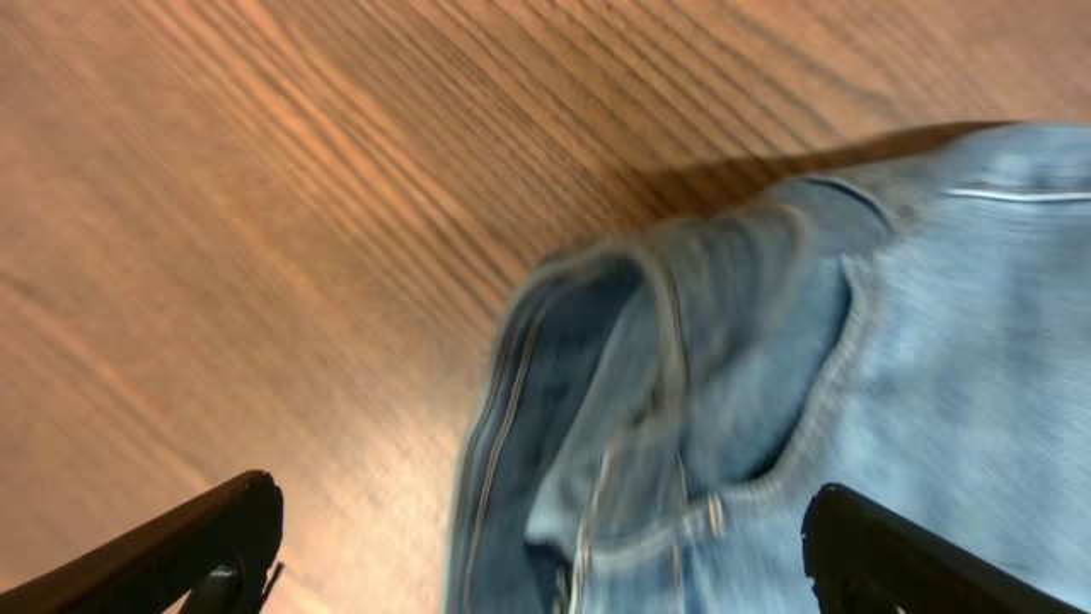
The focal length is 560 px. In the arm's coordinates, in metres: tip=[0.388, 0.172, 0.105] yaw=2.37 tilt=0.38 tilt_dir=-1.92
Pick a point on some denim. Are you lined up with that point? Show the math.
Denim: pixel (831, 335)
Spot straight below the gripper: (592, 370)
Offset right in the picture ≈ 0.079 m
Offset up in the picture ≈ 0.016 m
Picture right, in the arm's axes = (cos(yaw), sin(yaw)) = (cos(2.37), sin(2.37)) = (-0.717, 0.697)
Picture up, in the arm's axes = (-sin(yaw), cos(yaw)) = (-0.697, -0.717)
Move = offset right × picture right + offset up × picture up = 0.079 × (-0.717, 0.697) + 0.016 × (-0.697, -0.717) = (-0.068, 0.044) m
New position = tip + move = (0.388, 0.172) + (-0.068, 0.044) = (0.320, 0.216) m
Length of the move = √((-0.068)² + 0.044²) = 0.081 m
Lined up (within 0.02 m)? 0.081 ≥ 0.02, so no
